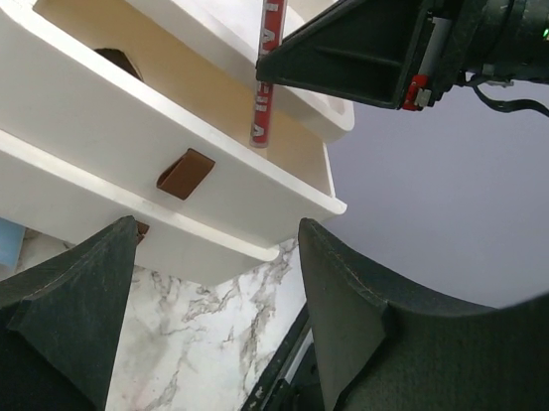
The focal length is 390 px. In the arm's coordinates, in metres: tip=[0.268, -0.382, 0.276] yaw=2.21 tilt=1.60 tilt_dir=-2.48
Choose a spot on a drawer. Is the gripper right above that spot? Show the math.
Drawer: pixel (112, 123)
Going straight down, the gripper lands at: (1, 374)
Offset right in the image ≈ -0.035 m, ignoring height (the point only appears right of the landing spot because of the viewpoint)
Offset up in the image ≈ 0.084 m
Image right, in the arm's axes = (cos(yaw), sin(yaw)) = (cos(2.21), sin(2.21)) = (-0.597, 0.803)
Image up, in the arm's axes = (-sin(yaw), cos(yaw)) = (-0.803, -0.597)
Move = offset right × image right + offset up × image up = -0.035 × (-0.597, 0.803) + 0.084 × (-0.803, -0.597) = (-0.047, -0.078) m
Goal = tip + move = (0.268, -0.382) + (-0.047, -0.078) = (0.221, -0.460) m
Length of the move = √((-0.047)² + (-0.078)²) = 0.091 m
Lined up (within 0.02 m)? 0.091 ≥ 0.02, so no
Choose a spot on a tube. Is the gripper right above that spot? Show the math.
Tube: pixel (272, 20)
Going straight down, the gripper lands at: (1, 374)
Offset right in the image ≈ 0.008 m
Offset up in the image ≈ 0.128 m
Image right, in the arm's axes = (cos(yaw), sin(yaw)) = (cos(2.21), sin(2.21)) = (-0.597, 0.803)
Image up, in the arm's axes = (-sin(yaw), cos(yaw)) = (-0.803, -0.597)
Move = offset right × image right + offset up × image up = 0.008 × (-0.597, 0.803) + 0.128 × (-0.803, -0.597) = (-0.108, -0.070) m
Goal = tip + move = (0.268, -0.382) + (-0.108, -0.070) = (0.160, -0.452) m
Length of the move = √((-0.108)² + (-0.070)²) = 0.129 m
Lined up (within 0.02 m)? 0.129 ≥ 0.02, so no
